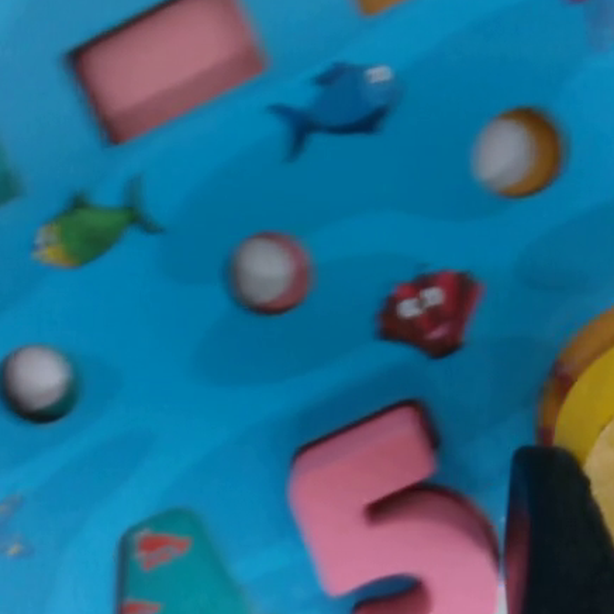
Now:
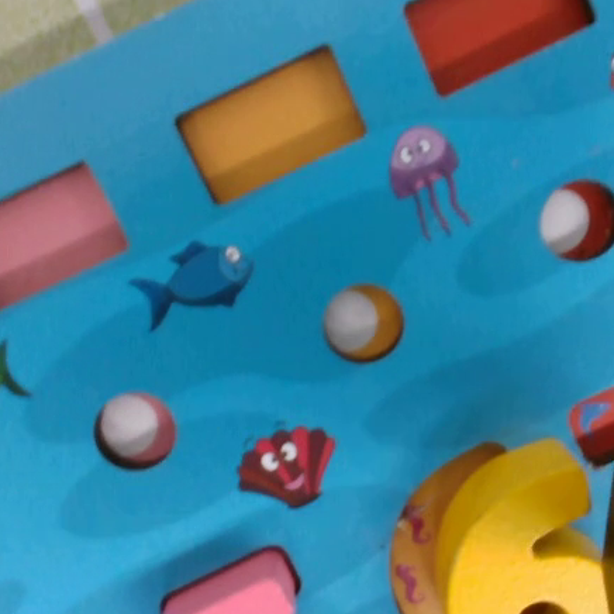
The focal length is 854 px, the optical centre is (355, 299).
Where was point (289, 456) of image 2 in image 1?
[430, 303]
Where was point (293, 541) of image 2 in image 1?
[433, 394]
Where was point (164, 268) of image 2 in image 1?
[304, 91]
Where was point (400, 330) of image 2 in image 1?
[561, 160]
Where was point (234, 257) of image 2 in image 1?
[383, 77]
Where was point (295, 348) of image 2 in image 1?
[442, 182]
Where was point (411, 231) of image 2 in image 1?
[579, 44]
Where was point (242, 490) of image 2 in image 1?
[380, 339]
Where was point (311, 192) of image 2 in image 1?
out of view
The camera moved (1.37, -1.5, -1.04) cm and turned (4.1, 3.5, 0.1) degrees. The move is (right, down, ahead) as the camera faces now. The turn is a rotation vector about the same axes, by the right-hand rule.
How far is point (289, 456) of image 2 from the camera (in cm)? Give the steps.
Match in image 1: (430, 303)
Lens distortion: small
Corrected for the turn = (430, 303) rotated by (-4.1, -3.5, -0.1) degrees = (378, 364)
Disparity in y = 364 - 456 = -92 px
Pixels from centre = 364 - 299 = 65 px
Depth = (focal length * move down - pixels from centre * move ahead) / disparity = (854 * (-1.5) - 65 * (-1.04)) / (-92) = (-1281 - (-67.6)) / (-92) = -1213.4 / (-92) = 13.2 cm
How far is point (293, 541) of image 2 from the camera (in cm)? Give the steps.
Match in image 1: (433, 394)
Lens distortion: small
Corrected for the turn = (433, 394) rotated by (-4.1, -3.5, -0.1) degrees = (381, 456)
Disparity in x = 381 - 293 = 88 px
Pixels from centre = 381 - 355 = 26 px
Depth = (focal length * move right - pixels from centre * move ahead) / disparity = (854 * 1.37 - 26 * (-1.04)) / 88 = (1169.98 - (-27.04)) / 88 = 1197.02 / 88 = 13.6 cm
